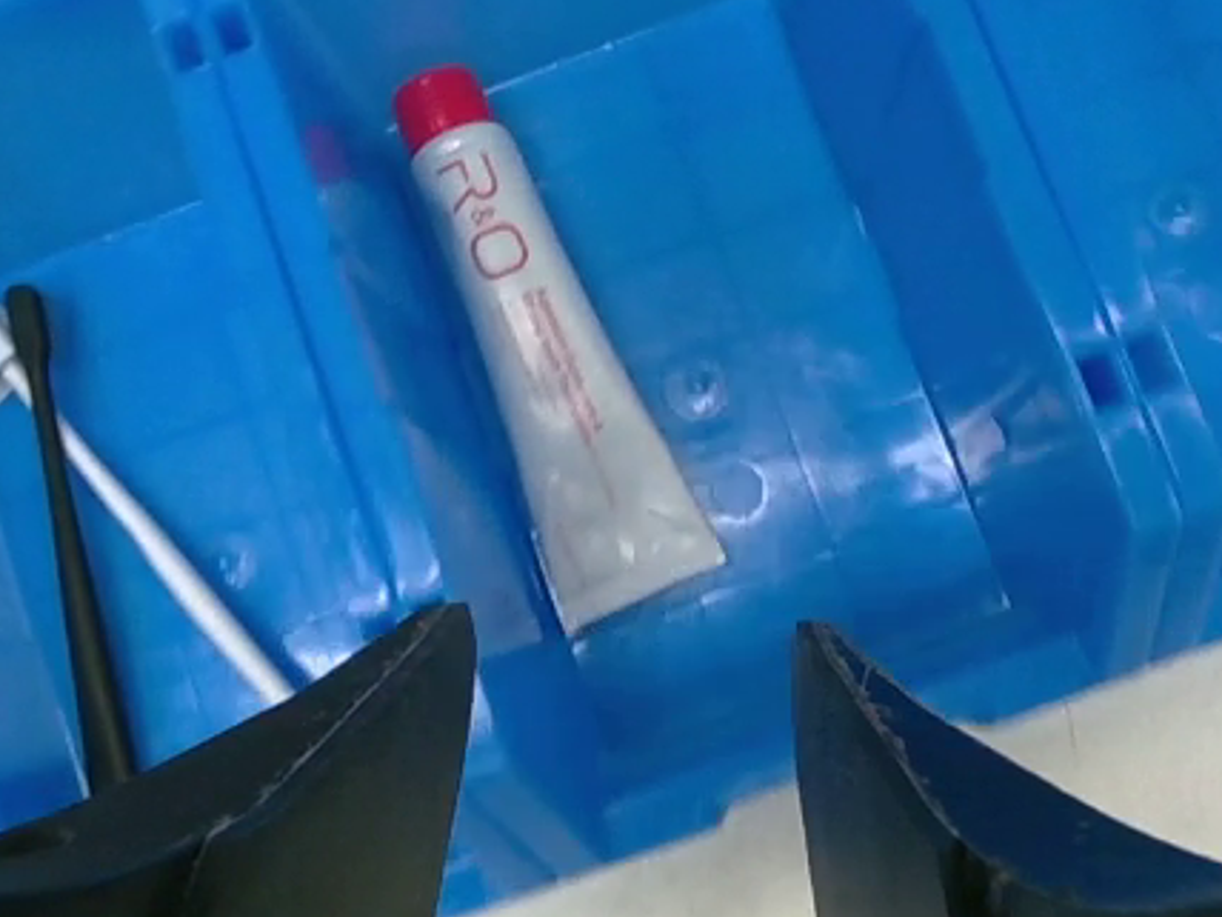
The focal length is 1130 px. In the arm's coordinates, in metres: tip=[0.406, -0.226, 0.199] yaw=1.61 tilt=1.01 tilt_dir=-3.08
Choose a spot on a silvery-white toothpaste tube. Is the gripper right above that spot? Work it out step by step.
Silvery-white toothpaste tube: at (623, 532)
Where the gripper would land: (680, 642)
Offset right in the image ≈ -0.016 m
Offset up in the image ≈ 0.030 m
Image right, in the arm's axes = (cos(yaw), sin(yaw)) = (cos(1.61), sin(1.61)) = (-0.039, 0.999)
Image up, in the arm's axes = (-sin(yaw), cos(yaw)) = (-0.999, -0.039)
Move = offset right · image right + offset up · image up = -0.016 · (-0.039, 0.999) + 0.030 · (-0.999, -0.039) = (-0.029, -0.017) m
New position = tip + move = (0.406, -0.226) + (-0.029, -0.017) = (0.377, -0.243) m
Distance to move = √((-0.029)² + (-0.017)²) = 0.034 m
Lined up (within 0.02 m)? 0.034 ≥ 0.02, so no
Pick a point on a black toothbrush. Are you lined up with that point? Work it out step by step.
Black toothbrush: at (89, 661)
Where the gripper would land: (680, 642)
Offset right in the image ≈ -0.171 m
Offset up in the image ≈ -0.006 m
Image right, in the arm's axes = (cos(yaw), sin(yaw)) = (cos(1.61), sin(1.61)) = (-0.039, 0.999)
Image up, in the arm's axes = (-sin(yaw), cos(yaw)) = (-0.999, -0.039)
Move = offset right · image right + offset up · image up = -0.171 · (-0.039, 0.999) + (-0.006) · (-0.999, -0.039) = (0.013, -0.171) m
New position = tip + move = (0.406, -0.226) + (0.013, -0.171) = (0.419, -0.397) m
Distance to move = √(0.013² + (-0.171)²) = 0.171 m
Lined up (within 0.02 m)? 0.171 ≥ 0.02, so no
